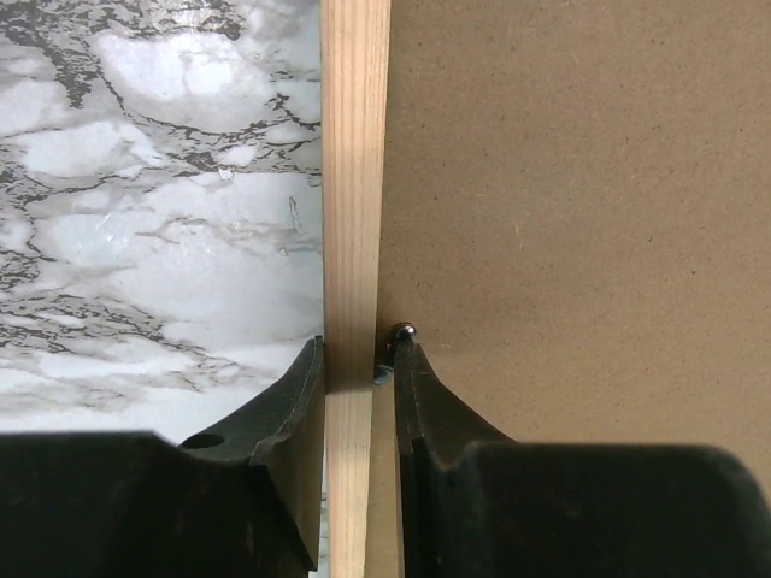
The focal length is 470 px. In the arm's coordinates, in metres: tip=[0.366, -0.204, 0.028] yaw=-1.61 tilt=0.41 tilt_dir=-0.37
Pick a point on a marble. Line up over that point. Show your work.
Marble: pixel (162, 147)
Spot straight below the gripper: (368, 354)
Error right in the picture ~ -0.052 m
Error up in the picture ~ 0.063 m
Picture right, in the arm's axes = (cos(yaw), sin(yaw)) = (cos(-1.61), sin(-1.61)) = (-0.039, -0.999)
Picture up, in the arm's axes = (-sin(yaw), cos(yaw)) = (0.999, -0.039)
Move = error right * picture right + error up * picture up = -0.052 * (-0.039, -0.999) + 0.063 * (0.999, -0.039) = (0.065, 0.049) m
Goal = tip + move = (0.366, -0.204) + (0.065, 0.049) = (0.431, -0.155) m
Distance to move = sqrt(0.065**2 + 0.049**2) = 0.081 m
Already lined up (within 0.02 m)? 0.081 >= 0.02, so no
